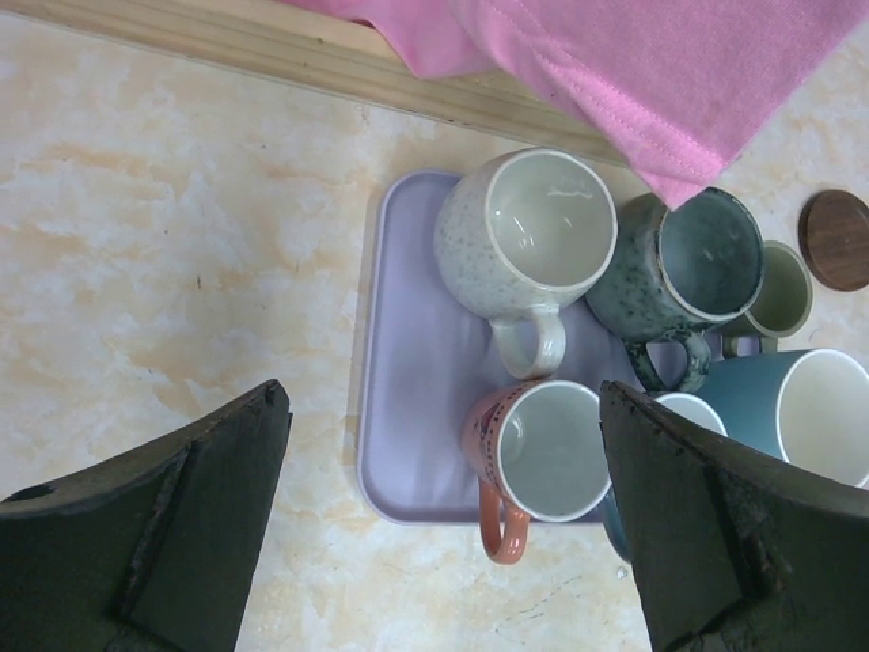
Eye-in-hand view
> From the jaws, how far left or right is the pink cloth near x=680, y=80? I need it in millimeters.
Right by 65 mm.
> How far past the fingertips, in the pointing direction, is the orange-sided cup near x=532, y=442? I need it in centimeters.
7.8 cm.
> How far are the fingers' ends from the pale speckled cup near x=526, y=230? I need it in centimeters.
21.9 cm.
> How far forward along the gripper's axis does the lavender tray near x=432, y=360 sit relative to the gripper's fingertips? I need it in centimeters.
12.0 cm.
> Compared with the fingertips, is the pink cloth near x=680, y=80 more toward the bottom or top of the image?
Top.
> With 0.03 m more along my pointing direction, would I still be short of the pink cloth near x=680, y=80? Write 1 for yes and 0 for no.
1
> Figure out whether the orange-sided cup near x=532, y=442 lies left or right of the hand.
Right.
